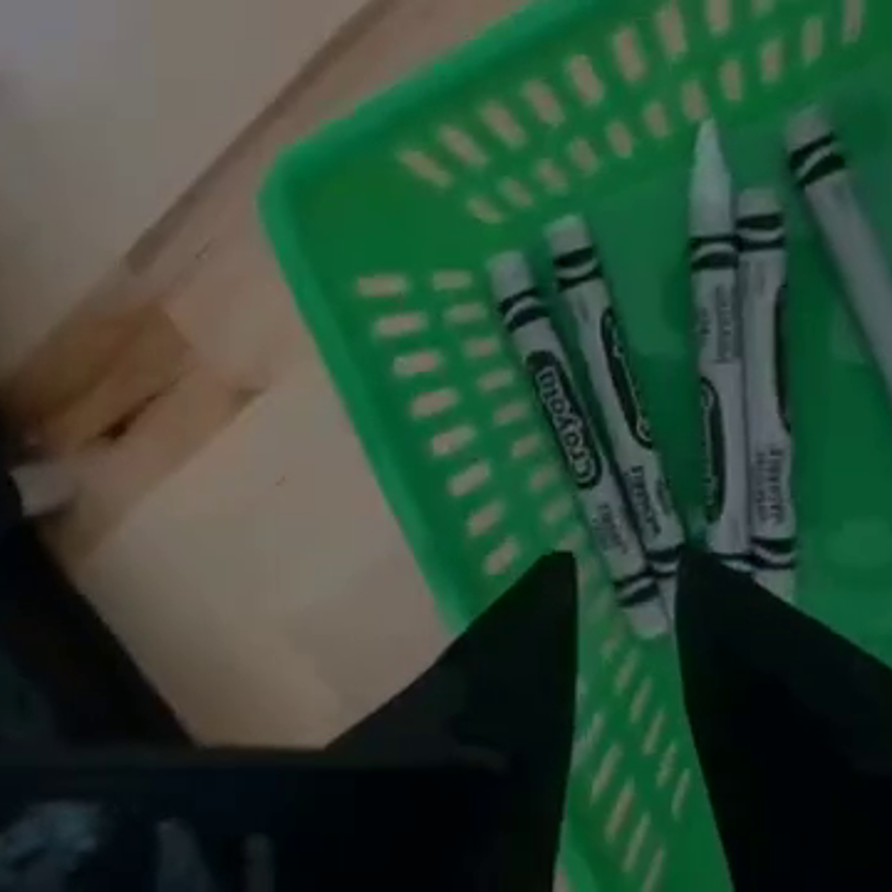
To avoid the white paper-wrapped crayon @ <714, 258>, the gripper should sidestep left.
Relative to the gripper, the silvery-grey crayon @ <818, 164> is on the right.
If the robot picked up the white paper-wrapped crayon @ <714, 258>, it would carry it to the silvery crayon @ <578, 263> by moving it to the left in the frame.
Gripper direction (vertical, image) to get away from the silvery-grey crayon @ <818, 164>: down.
